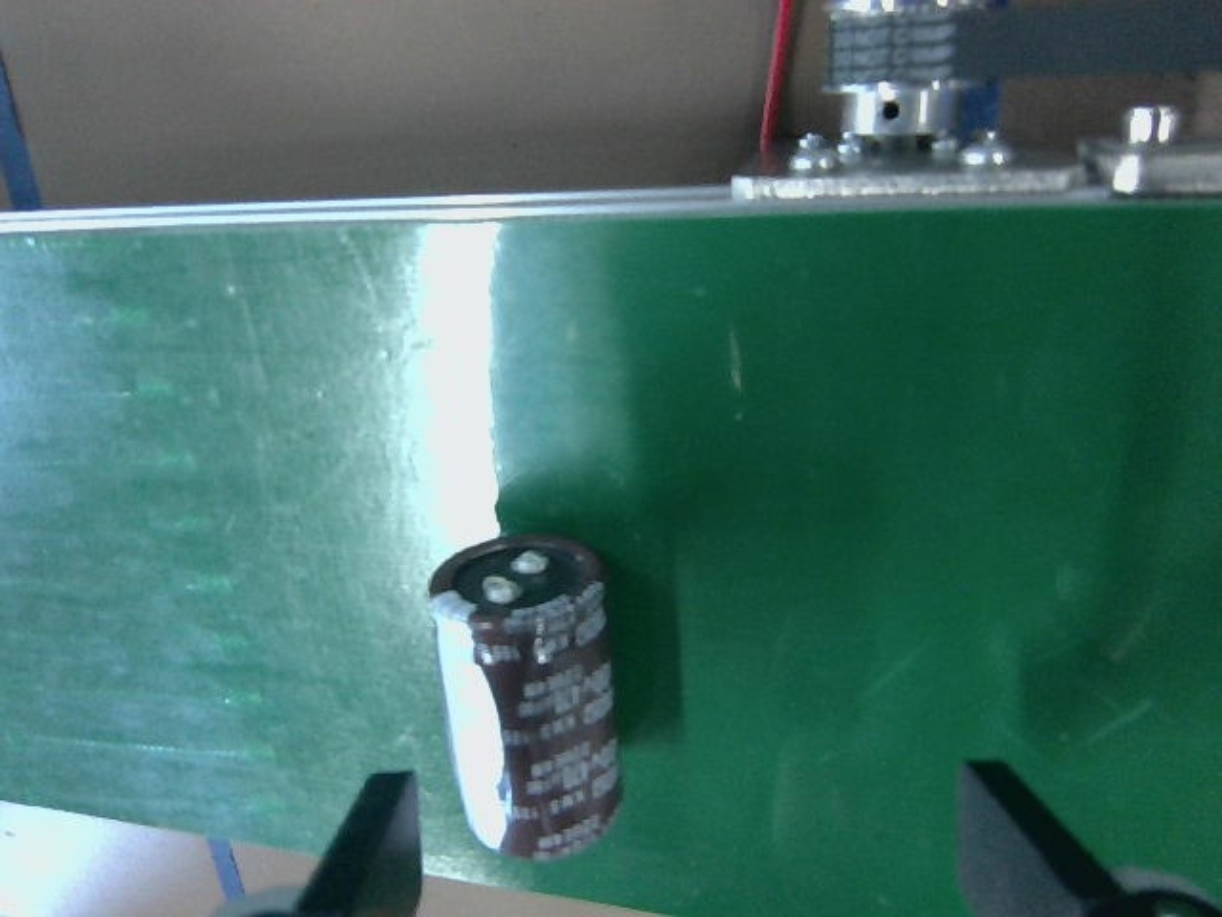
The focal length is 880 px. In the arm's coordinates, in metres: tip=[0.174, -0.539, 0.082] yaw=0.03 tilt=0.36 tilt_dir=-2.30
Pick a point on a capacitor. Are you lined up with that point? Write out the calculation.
Capacitor: at (524, 650)
Going straight down, the gripper lands at: (694, 740)
Gap right in the image ≈ -0.024 m
Gap up in the image ≈ 0.033 m
Image right, in the arm's axes = (cos(yaw), sin(yaw)) = (cos(0.03), sin(0.03)) = (1.000, 0.030)
Image up, in the arm's axes = (-sin(yaw), cos(yaw)) = (-0.030, 1.000)
Move = gap right × image right + gap up × image up = -0.024 × (1.000, 0.030) + 0.033 × (-0.030, 1.000) = (-0.025, 0.032) m
New position = tip + move = (0.174, -0.539) + (-0.025, 0.032) = (0.149, -0.507) m
Length of the move = √((-0.025)² + 0.032²) = 0.041 m
Lined up (within 0.02 m)? 0.041 ≥ 0.02, so no
